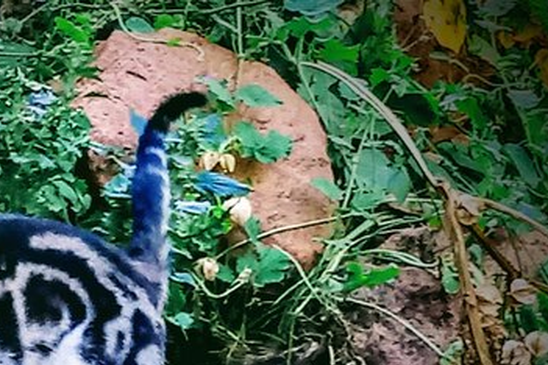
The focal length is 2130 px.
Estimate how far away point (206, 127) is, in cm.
196.5
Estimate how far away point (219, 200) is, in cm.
195.9
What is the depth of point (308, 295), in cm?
196.8
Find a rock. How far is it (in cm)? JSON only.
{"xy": [183, 72], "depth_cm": 198.3}
